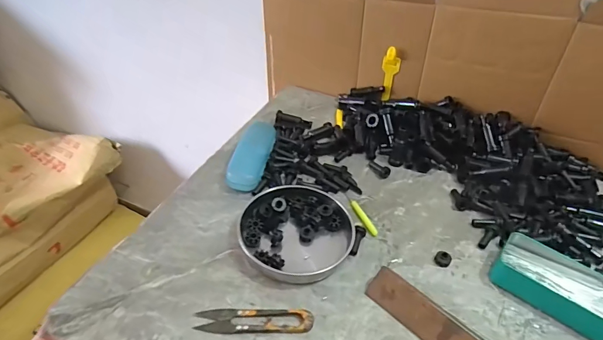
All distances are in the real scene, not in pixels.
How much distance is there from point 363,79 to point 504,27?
0.26 m

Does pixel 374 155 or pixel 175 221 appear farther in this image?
pixel 374 155

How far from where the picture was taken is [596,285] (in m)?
0.44

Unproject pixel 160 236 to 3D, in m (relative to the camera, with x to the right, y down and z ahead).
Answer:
(-0.175, 0.082, 0.464)

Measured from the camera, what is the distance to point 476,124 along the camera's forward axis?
25.77 inches

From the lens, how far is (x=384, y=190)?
0.57 metres

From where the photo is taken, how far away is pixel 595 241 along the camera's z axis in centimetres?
51.5

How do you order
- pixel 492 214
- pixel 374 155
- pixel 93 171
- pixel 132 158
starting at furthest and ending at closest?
pixel 132 158
pixel 93 171
pixel 374 155
pixel 492 214

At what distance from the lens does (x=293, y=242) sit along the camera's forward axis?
0.48 m

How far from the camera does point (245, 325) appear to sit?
0.38m

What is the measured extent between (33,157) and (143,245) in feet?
2.96

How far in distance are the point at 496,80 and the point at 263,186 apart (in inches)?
18.21

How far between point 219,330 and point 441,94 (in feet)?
1.90

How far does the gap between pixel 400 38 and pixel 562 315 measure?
0.50m

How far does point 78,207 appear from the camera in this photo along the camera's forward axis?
3.595 ft

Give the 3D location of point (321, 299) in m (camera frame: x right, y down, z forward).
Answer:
(0.022, 0.143, 0.414)

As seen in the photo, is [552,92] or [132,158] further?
[132,158]

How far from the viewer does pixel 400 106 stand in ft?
2.19

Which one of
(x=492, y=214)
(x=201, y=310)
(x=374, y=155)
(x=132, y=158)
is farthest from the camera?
(x=132, y=158)

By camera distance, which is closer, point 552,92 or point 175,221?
point 175,221

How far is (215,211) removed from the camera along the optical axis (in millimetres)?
504

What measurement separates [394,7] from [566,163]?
15.70 inches

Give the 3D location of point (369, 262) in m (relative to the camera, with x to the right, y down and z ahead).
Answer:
(0.083, 0.113, 0.458)
